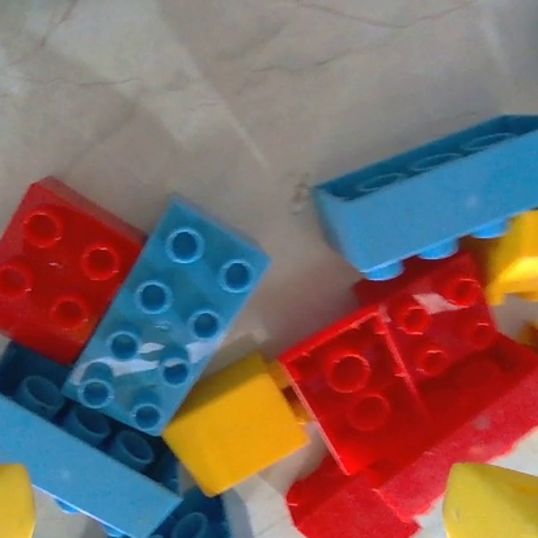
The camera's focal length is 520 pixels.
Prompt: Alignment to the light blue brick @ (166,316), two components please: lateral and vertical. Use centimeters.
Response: Lining the jaws up with the light blue brick @ (166,316) requires a translation of 1.9cm to the left and 0.6cm up.

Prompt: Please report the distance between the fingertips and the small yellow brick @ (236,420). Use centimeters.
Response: Distance from the fingertips to the small yellow brick @ (236,420): 6.5cm.

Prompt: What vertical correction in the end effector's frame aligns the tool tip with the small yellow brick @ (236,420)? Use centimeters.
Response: For the arm to point straight at the small yellow brick @ (236,420), its up/down shift in gripper coordinates is 3.1cm down.

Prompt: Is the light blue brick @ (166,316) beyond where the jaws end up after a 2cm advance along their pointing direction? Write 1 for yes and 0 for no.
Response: 1

